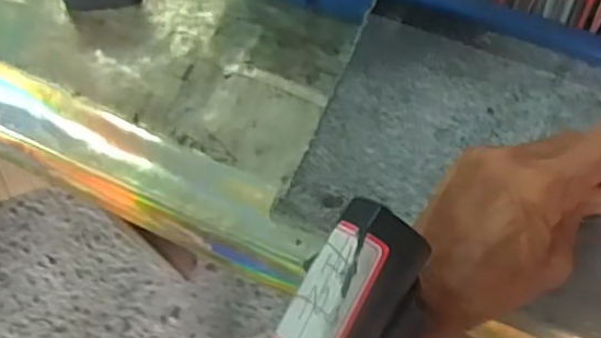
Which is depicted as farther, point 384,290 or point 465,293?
point 465,293

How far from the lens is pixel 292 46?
1.460 ft

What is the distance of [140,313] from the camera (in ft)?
2.966

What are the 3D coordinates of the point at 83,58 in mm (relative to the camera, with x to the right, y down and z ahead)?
(-146, -75, 436)

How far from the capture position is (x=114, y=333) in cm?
90.7

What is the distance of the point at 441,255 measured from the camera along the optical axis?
0.279 m

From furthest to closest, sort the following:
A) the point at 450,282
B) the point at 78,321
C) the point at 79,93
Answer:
the point at 78,321, the point at 79,93, the point at 450,282

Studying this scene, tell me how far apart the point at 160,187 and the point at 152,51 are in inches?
3.60

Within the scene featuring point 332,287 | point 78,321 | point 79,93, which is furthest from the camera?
point 78,321

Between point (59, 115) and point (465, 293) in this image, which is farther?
point (59, 115)

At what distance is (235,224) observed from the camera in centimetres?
42.1

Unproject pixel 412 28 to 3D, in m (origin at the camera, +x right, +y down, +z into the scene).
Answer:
(0.066, -0.083, 0.384)

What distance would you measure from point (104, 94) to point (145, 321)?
1.768ft

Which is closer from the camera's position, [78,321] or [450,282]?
[450,282]

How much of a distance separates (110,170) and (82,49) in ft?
0.278

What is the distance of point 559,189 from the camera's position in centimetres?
26.4

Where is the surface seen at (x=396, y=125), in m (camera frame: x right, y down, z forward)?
(0.054, -0.025, 0.367)

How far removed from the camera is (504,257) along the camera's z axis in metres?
0.274

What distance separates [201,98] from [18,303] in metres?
0.616

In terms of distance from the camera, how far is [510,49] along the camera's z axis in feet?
1.252

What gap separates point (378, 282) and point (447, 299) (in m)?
0.046

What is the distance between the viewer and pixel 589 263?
34.5cm

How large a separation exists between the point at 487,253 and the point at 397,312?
0.049m
